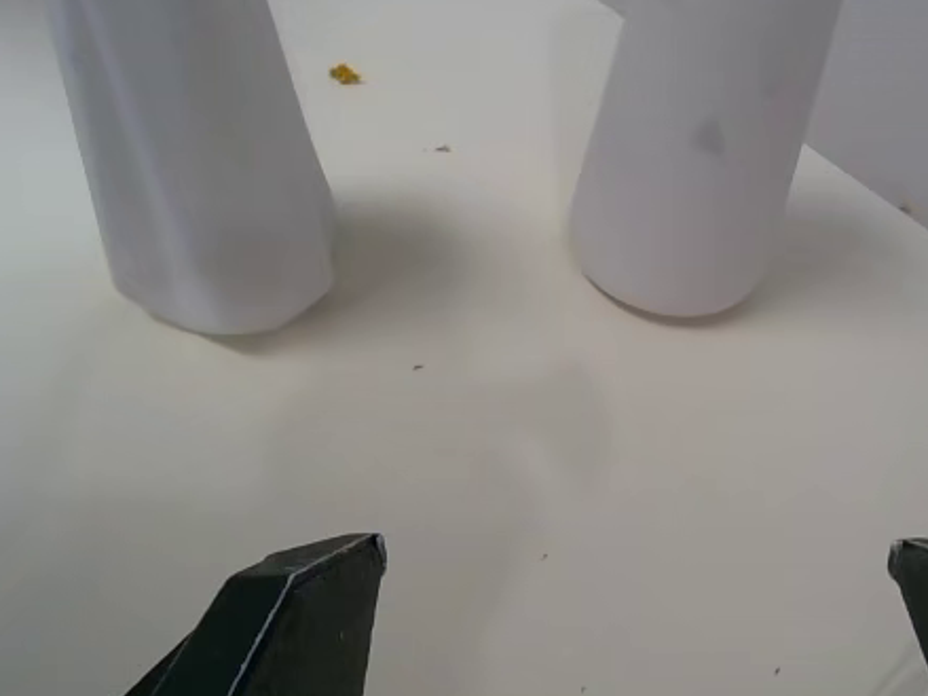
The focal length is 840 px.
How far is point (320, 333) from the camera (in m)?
0.311
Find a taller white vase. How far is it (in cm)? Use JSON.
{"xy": [719, 60], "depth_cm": 24.8}
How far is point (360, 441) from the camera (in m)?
0.290
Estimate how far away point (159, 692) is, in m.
0.064
